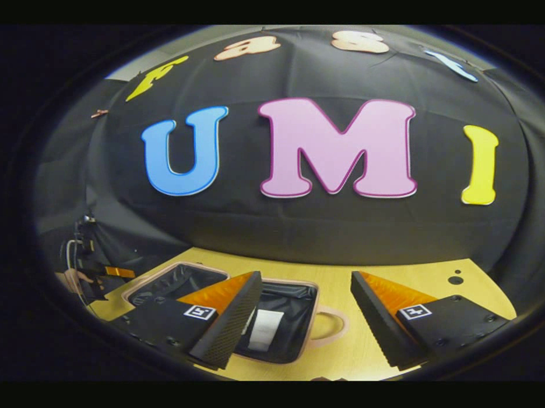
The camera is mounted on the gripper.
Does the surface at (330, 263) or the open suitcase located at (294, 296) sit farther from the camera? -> the surface at (330, 263)
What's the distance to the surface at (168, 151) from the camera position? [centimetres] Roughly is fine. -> 49 cm
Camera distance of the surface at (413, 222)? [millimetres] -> 392 mm
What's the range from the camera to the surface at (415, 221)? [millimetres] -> 389 mm
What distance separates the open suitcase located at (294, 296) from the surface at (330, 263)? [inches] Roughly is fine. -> 7 in
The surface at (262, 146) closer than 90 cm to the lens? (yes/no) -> yes
